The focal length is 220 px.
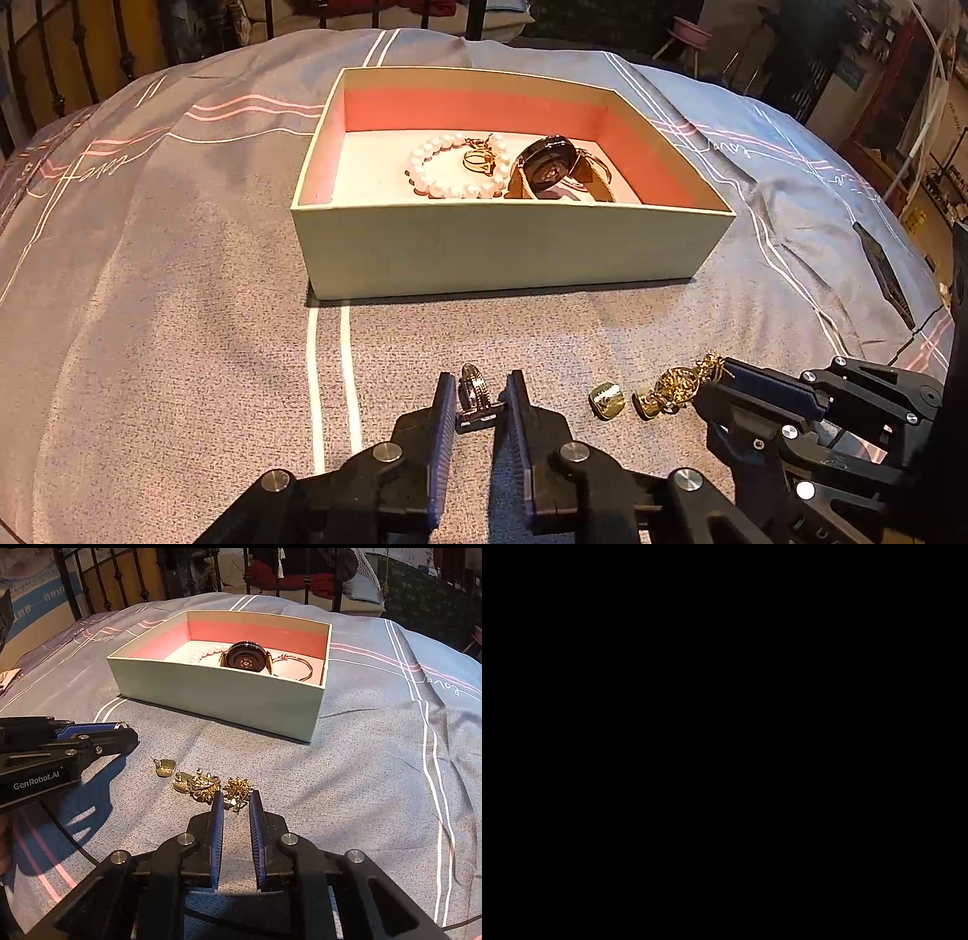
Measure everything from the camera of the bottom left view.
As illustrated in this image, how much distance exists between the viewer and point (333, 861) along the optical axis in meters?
0.066

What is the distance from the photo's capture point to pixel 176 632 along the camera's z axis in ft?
0.856

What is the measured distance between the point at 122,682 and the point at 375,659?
308 millimetres

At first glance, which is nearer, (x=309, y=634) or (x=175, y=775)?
(x=175, y=775)

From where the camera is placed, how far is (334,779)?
129 millimetres

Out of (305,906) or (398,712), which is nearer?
(305,906)

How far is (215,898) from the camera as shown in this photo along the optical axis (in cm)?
8.6

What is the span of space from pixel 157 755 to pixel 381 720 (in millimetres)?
186

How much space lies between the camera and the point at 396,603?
4.674ft

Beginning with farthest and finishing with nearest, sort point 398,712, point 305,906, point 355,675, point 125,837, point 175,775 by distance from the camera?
point 355,675, point 398,712, point 175,775, point 125,837, point 305,906

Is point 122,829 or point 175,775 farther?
point 175,775

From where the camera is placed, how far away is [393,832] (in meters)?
0.096

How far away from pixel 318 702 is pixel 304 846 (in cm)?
9.0

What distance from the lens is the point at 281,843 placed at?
0.238 ft

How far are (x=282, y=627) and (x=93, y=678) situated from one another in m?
0.256

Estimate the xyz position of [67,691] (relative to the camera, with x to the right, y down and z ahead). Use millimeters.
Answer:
(-243, -73, 230)

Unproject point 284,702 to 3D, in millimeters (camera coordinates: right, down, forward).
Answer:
(28, -27, 140)

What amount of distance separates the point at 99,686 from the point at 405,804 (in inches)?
12.76

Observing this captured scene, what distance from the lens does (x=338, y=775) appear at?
131 mm

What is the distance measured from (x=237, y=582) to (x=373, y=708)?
4.678 ft

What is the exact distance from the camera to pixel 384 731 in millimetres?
154

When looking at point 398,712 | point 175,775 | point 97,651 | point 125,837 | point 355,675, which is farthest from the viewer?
point 97,651

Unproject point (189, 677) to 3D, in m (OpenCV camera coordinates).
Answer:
(-0.038, -0.049, 0.154)
